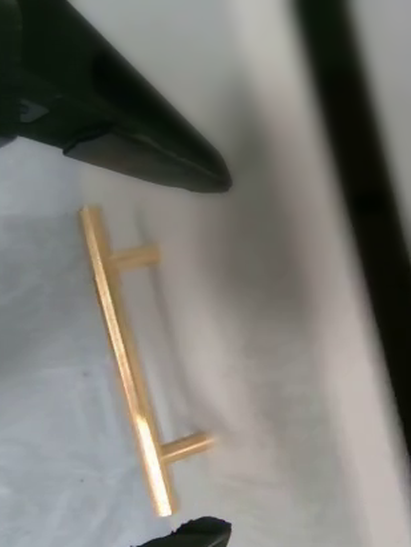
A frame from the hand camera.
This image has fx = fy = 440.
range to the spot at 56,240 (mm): 674
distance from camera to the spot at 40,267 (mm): 656
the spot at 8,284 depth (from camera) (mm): 633
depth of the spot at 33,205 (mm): 685
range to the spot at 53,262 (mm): 669
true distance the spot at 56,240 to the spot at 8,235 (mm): 68
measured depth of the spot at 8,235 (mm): 660
